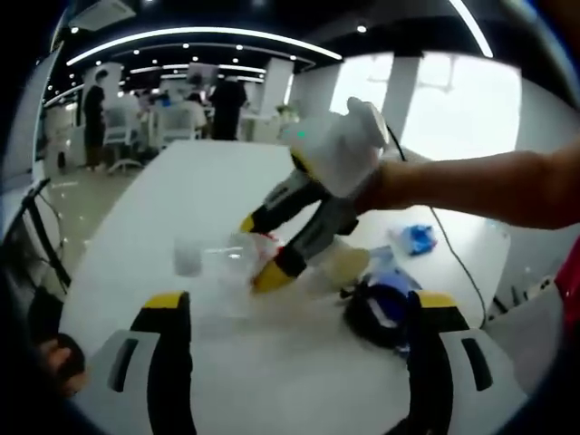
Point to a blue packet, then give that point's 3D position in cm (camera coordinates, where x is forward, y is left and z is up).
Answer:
(417, 237), at (43.2, -31.2, -6.7)

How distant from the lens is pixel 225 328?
181mm

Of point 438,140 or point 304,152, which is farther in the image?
point 438,140

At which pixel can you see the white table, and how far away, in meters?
(208,181), 0.492 meters

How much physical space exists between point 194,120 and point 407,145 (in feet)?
10.096

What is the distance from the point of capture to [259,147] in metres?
0.959

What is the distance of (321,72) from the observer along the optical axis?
4398 millimetres

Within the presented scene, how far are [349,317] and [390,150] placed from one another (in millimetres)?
1531

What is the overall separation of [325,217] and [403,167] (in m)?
0.102

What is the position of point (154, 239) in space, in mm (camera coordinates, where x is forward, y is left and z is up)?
(262, 247, -47)

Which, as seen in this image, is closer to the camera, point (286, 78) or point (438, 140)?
point (438, 140)

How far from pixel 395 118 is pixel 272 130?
2.076m

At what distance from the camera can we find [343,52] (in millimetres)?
3292

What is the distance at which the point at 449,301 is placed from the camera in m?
0.070

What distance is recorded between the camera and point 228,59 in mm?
4294

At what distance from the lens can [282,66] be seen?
444.2cm

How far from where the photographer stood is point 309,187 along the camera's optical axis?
0.205 metres

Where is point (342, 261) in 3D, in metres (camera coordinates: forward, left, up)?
(0.261, -0.062, -0.069)

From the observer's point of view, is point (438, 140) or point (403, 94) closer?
point (438, 140)
